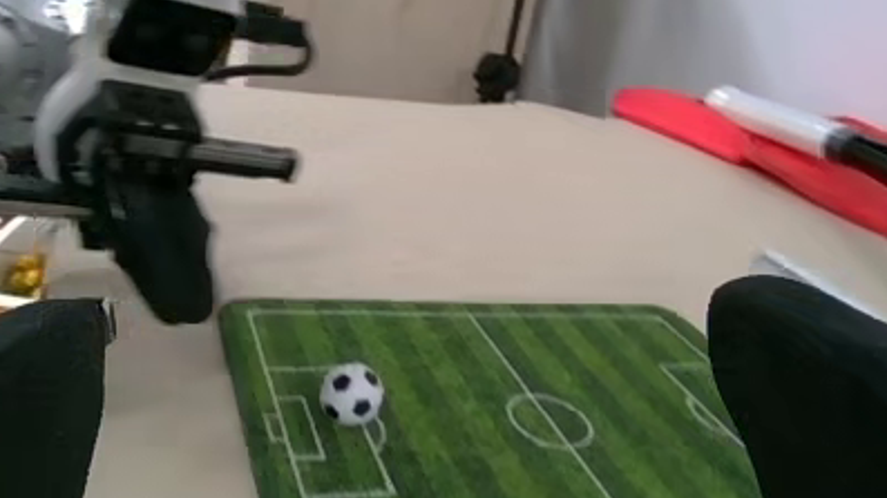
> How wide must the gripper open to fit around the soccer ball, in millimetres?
22 mm.
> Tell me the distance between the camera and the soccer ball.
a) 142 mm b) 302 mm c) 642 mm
b
